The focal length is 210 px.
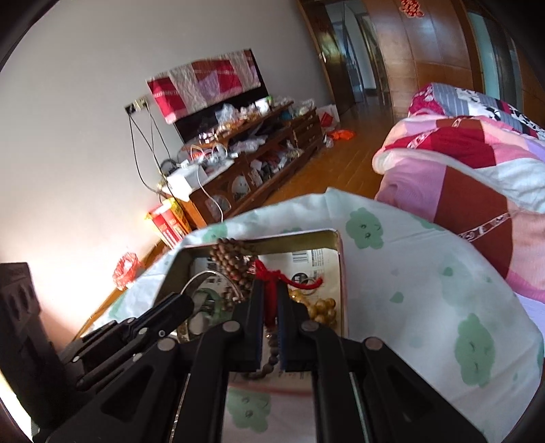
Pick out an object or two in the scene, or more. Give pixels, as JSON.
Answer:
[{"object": "red cord", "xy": [273, 286]}]

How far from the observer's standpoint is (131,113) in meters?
0.991

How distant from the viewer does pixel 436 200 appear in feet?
0.907

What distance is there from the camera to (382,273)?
0.182 meters

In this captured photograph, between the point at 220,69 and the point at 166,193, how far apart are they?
39.07 inches

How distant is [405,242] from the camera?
0.191 meters

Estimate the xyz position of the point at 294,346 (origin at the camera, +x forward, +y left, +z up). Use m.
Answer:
(0.072, -0.011, -0.044)

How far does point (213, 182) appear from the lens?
1.080 m

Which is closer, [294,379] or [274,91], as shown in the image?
[294,379]

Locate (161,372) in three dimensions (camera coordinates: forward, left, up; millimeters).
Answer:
(51, 35, -46)

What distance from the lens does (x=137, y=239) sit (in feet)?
4.229

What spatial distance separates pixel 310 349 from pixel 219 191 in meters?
1.166

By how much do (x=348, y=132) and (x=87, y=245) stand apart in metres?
2.522

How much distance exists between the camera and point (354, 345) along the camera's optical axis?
70 mm

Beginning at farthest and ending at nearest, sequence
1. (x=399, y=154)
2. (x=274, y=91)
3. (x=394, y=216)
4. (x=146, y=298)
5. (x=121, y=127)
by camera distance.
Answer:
(x=274, y=91) → (x=121, y=127) → (x=399, y=154) → (x=146, y=298) → (x=394, y=216)

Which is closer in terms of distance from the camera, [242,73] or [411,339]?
[411,339]

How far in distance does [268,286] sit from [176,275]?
16.3 cm

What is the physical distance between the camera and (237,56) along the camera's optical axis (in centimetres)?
119.6
